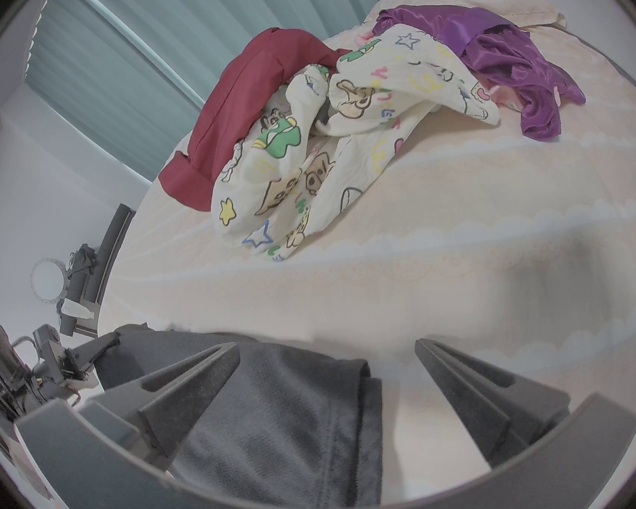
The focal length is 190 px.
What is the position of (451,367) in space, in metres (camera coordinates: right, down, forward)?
(0.051, 0.044, 0.059)

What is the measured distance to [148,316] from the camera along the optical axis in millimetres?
281

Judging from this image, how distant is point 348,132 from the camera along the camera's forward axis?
146 mm

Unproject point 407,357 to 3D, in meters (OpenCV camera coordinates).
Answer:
(0.049, 0.057, 0.094)

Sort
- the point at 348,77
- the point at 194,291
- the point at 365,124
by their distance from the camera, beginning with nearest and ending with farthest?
the point at 348,77 → the point at 365,124 → the point at 194,291

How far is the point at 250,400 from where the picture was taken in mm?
101

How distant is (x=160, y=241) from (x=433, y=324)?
0.522 m

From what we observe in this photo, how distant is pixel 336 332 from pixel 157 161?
261.4cm

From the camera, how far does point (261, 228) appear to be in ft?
0.492

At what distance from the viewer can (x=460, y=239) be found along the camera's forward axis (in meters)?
0.102

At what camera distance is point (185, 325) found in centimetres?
20.7

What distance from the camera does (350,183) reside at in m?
0.145

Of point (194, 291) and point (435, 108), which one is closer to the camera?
point (435, 108)

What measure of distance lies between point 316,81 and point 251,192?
5.42 inches

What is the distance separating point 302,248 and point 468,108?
176 mm

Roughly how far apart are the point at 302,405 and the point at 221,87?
286 millimetres

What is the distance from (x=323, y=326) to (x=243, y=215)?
0.099 meters

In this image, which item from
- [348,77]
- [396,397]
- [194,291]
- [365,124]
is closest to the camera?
[396,397]

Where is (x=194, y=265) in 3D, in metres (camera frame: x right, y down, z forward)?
(-0.170, 0.016, 0.241)

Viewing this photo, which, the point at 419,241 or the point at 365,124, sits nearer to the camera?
the point at 419,241

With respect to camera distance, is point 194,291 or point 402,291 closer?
point 402,291

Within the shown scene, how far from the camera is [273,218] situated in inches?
5.91

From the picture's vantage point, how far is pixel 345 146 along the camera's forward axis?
14.7 centimetres
